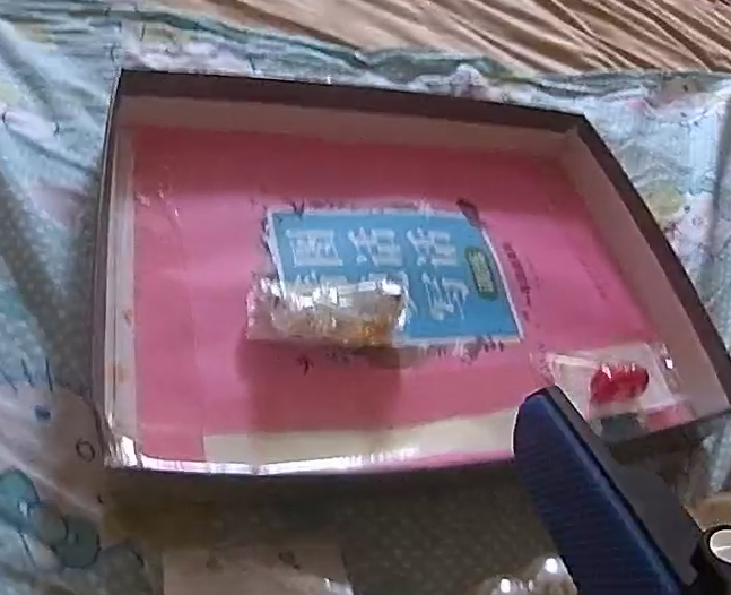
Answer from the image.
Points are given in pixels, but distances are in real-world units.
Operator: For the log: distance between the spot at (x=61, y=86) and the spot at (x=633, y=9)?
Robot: ~61.4cm.
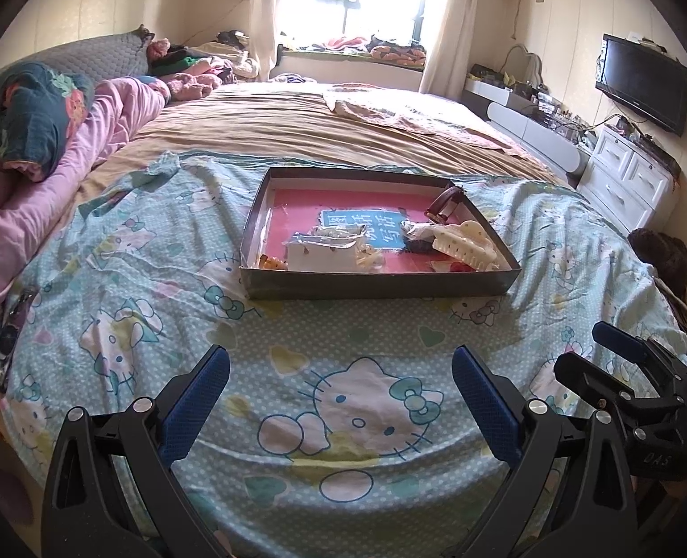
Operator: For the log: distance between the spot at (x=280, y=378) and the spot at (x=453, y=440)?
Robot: ~14.1cm.
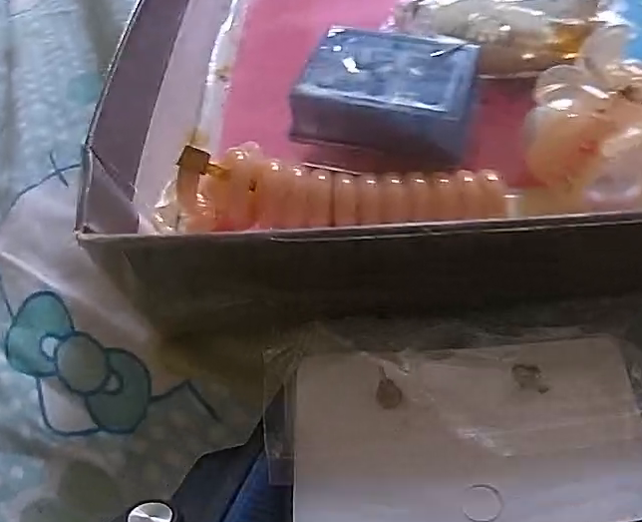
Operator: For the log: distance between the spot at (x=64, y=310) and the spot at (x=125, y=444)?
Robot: ~3.9cm.
